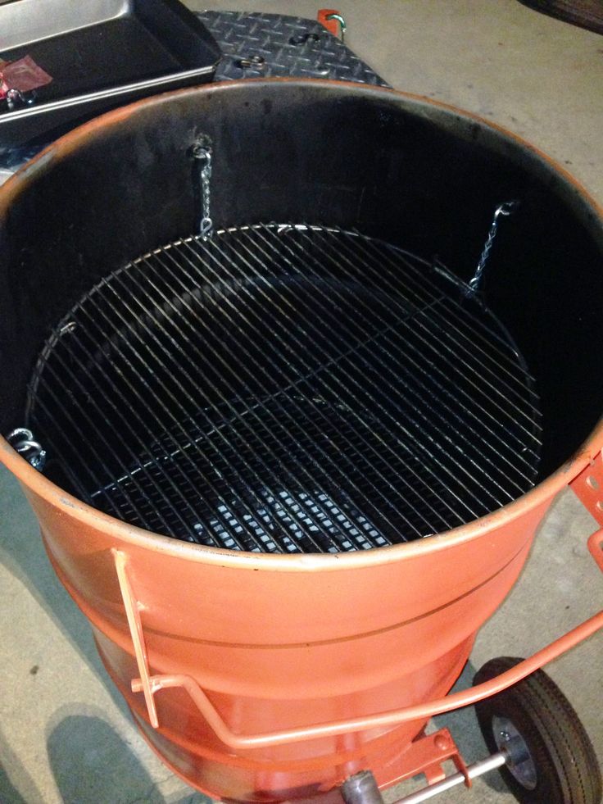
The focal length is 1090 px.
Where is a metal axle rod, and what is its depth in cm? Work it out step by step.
Position in the image: (455, 779)
Edges: (396, 803), (505, 757)
Apparent span = sqrt((505 - 396)^2 + (803 - 757)^2) = 118 px
Physical span ≈ 15.7 cm
Distance = focal length * physical span / apparent span = 1090 * 15.7 / 118 = 145.0 cm
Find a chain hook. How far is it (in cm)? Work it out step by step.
Position in the image: (205, 183)
Edges: (202, 134), (206, 239)
Apparent span = sqrt((206 - 202)^2 + (239 - 134)^2) = 105 px
Physical span ≈ 13.7 cm
Distance = focal length * physical span / apparent span = 1090 * 13.7 / 105 = 142.2 cm
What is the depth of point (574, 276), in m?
1.301
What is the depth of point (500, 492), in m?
1.275
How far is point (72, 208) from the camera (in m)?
1.336
